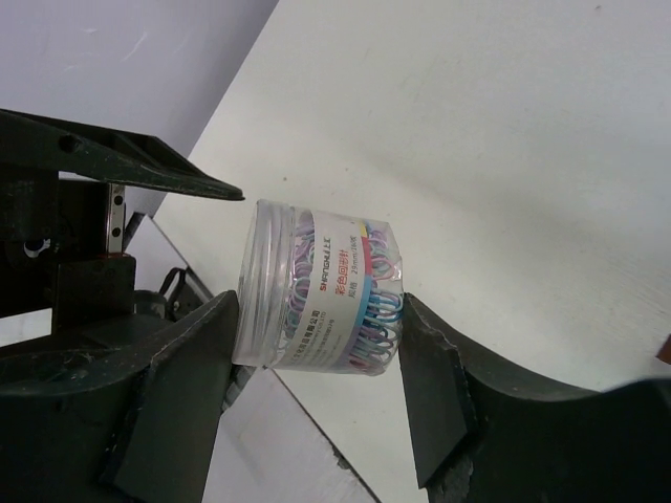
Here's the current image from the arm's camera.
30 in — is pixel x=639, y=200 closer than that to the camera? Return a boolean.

true

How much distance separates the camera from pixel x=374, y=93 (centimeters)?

approximately 53.8 cm

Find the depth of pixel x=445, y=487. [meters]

approximately 0.087 m

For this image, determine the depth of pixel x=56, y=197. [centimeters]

approximately 20.9 cm

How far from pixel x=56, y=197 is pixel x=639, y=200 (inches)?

approximately 16.8 in

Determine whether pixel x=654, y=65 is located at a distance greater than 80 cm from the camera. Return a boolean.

false

